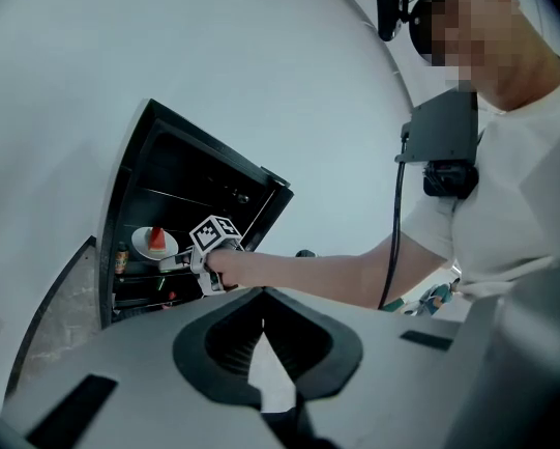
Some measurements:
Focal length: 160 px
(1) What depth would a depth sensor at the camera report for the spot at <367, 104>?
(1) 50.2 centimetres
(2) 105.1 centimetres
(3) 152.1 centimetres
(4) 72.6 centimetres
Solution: (2) 105.1 centimetres
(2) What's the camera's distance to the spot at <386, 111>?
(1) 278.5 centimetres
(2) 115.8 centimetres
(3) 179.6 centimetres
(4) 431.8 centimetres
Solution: (2) 115.8 centimetres
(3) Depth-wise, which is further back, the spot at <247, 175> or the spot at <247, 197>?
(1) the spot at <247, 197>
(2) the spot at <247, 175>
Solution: (1) the spot at <247, 197>
